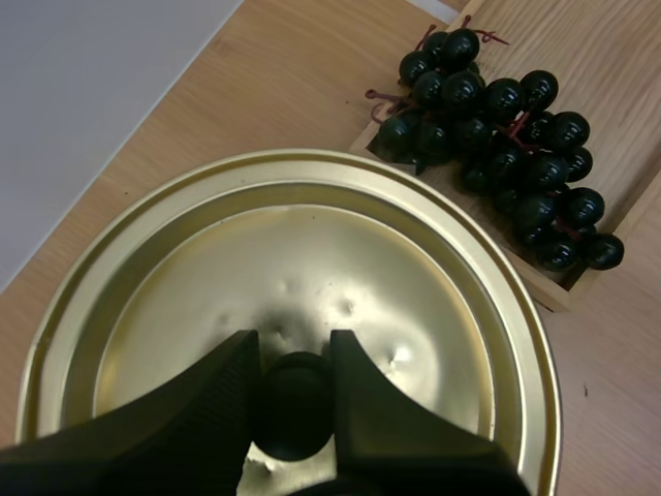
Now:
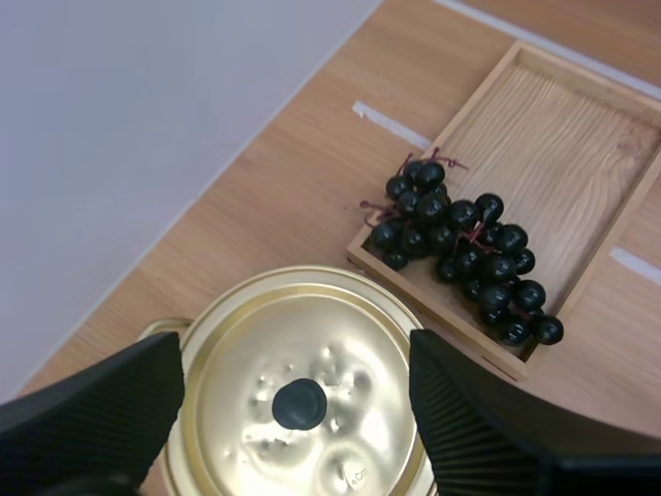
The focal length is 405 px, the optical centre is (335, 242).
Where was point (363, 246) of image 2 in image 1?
[368, 148]
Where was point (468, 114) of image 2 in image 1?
out of view
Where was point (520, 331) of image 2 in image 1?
[566, 252]
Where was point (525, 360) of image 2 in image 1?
[568, 287]
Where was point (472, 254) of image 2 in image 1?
[510, 155]
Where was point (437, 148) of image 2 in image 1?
[468, 16]
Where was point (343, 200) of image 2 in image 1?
[344, 93]
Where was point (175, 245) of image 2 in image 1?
[141, 152]
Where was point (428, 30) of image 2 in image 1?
out of view
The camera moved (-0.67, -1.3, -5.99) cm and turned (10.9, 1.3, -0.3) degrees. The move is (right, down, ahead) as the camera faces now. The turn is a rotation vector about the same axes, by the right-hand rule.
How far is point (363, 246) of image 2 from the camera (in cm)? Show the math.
Match in image 1: (368, 148)
Lens distortion: small
With the camera's turn undone = (368, 148) rotated by (-10.9, -1.3, 0.3) degrees = (358, 227)
Shift in y = 227 - 246 = -19 px
Pixels from centre = 227 - 242 = -15 px
Depth = (focal length × move down - pixels from centre × move ahead) / shift = (405 × (-1.3) - (-15) × (-5.99)) / (-19) = (-526.5 - 89.85) / (-19) = -616.35 / (-19) = 32.4 cm
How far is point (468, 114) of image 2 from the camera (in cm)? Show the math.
Match in image 1: out of view, so can't triangulate
Estimated depth ≈ 35.6 cm
